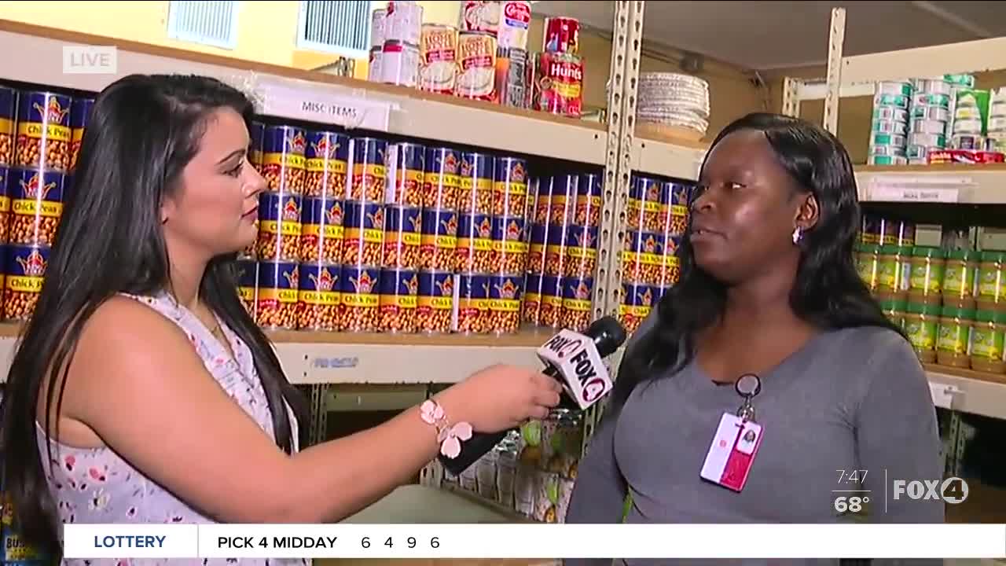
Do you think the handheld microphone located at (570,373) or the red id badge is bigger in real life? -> The handheld microphone.
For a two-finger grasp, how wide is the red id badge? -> 0.06 m.
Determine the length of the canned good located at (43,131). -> 0.10 m.
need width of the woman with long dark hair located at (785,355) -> 0.52 m.
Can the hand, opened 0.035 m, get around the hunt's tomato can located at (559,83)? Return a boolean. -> False
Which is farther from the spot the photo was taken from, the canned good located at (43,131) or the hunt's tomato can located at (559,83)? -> The hunt's tomato can.
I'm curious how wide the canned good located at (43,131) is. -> 0.07 m.
